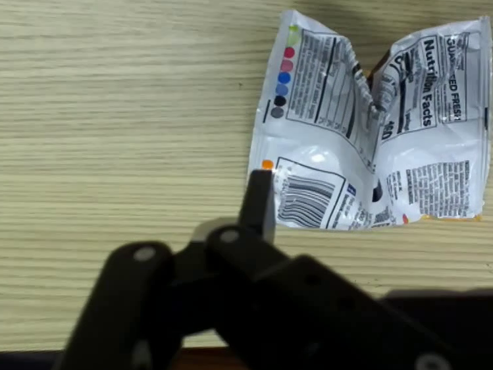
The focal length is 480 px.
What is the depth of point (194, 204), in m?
0.267
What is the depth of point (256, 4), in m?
0.229
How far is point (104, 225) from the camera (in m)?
0.269
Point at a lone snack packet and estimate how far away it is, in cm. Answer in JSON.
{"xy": [318, 151], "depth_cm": 23.4}
